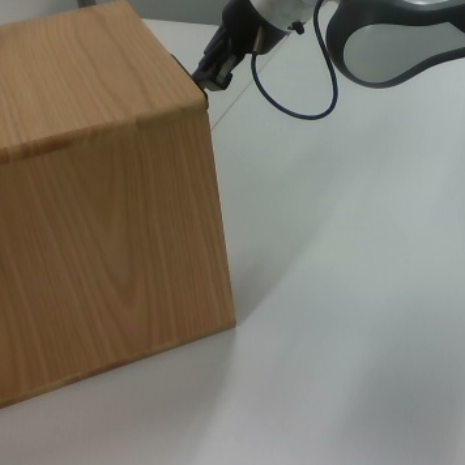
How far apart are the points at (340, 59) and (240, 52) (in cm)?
17.0
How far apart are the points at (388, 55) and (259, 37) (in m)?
0.191
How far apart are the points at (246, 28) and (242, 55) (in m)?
0.039
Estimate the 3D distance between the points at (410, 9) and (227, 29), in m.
0.242
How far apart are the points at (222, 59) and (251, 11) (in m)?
0.073
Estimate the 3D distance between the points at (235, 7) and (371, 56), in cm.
20.5
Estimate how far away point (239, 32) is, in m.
0.917
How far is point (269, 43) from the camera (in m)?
0.930
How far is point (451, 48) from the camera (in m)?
0.780
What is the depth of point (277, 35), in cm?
91.8
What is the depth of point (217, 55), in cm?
96.0
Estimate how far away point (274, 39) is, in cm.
92.6
